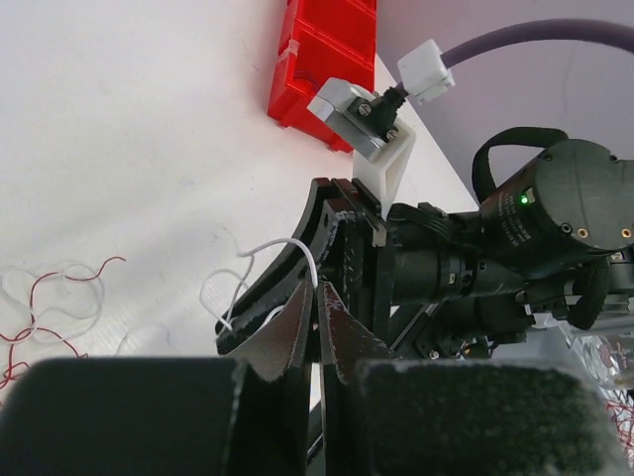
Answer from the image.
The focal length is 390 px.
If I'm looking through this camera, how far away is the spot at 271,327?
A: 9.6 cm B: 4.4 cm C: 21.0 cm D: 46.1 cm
A: 9.6 cm
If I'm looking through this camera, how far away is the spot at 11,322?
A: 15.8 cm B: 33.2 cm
B: 33.2 cm
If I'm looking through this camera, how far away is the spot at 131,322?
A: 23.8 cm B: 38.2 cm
B: 38.2 cm
